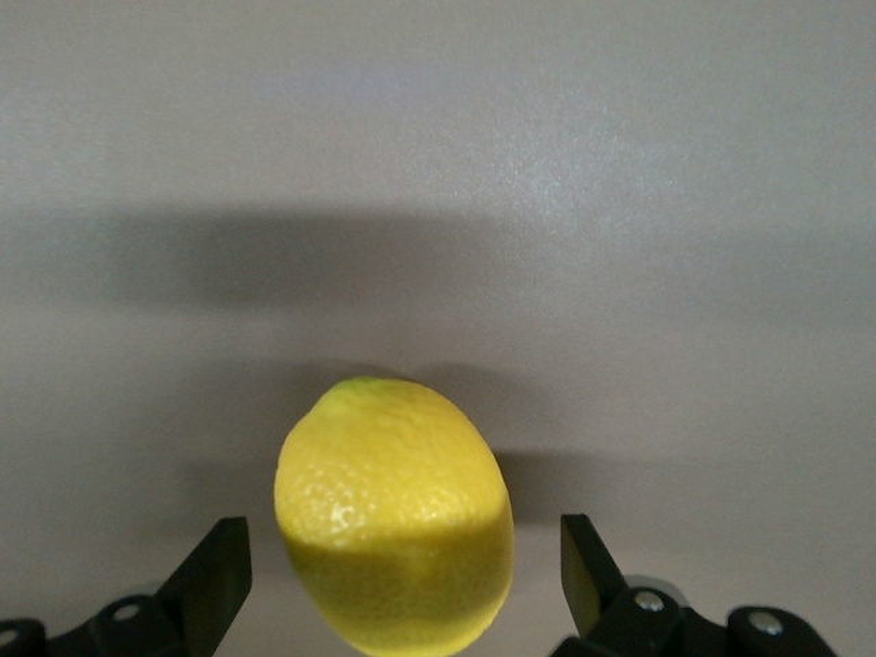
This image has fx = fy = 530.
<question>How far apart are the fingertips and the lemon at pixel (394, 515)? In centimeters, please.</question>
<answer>4.2</answer>
